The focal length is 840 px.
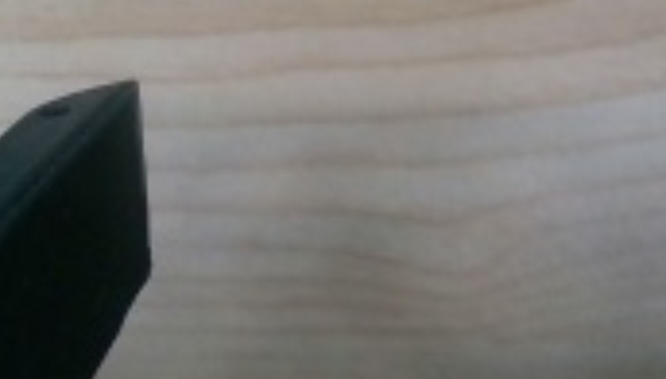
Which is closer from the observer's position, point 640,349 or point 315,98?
point 640,349

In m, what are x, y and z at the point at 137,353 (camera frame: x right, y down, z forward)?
(-0.029, 0.024, 0.130)

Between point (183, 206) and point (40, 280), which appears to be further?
point (183, 206)

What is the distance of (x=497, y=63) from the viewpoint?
146 millimetres

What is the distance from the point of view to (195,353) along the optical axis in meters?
0.130

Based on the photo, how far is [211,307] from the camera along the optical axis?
132mm

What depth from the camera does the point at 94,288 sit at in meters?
0.086

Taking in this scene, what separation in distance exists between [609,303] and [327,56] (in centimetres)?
6.3

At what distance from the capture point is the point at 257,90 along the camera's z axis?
14.7 cm

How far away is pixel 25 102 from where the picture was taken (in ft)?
0.488

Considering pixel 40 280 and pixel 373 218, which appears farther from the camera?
pixel 373 218

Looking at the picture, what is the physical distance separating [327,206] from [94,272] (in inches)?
2.24

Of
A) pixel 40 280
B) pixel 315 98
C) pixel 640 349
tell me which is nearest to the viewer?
pixel 40 280

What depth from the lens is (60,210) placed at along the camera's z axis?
3.09 inches

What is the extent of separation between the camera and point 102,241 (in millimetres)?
87

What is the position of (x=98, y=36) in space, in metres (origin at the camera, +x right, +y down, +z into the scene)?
(-0.043, -0.028, 0.154)

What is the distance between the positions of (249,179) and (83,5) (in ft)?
0.161

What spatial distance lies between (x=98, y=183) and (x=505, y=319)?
6.8 cm

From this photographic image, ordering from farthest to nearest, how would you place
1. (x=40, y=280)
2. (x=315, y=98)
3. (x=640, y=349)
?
(x=315, y=98) → (x=640, y=349) → (x=40, y=280)

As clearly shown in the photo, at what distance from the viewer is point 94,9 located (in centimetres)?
15.6

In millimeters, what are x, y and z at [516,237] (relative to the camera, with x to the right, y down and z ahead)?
(29, 7, 134)

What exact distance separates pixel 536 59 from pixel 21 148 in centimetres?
9.5

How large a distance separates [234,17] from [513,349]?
0.250 ft
